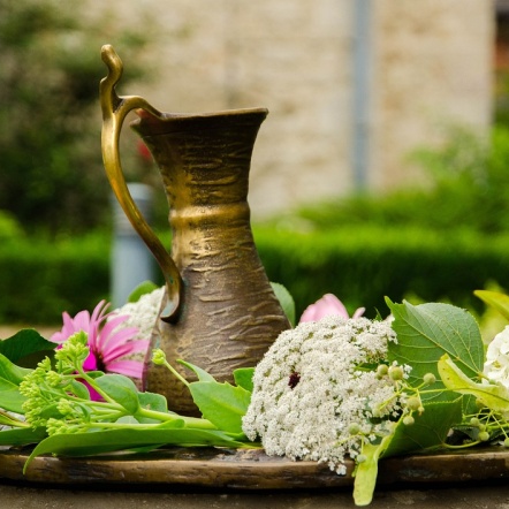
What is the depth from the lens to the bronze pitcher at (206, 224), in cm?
204.9
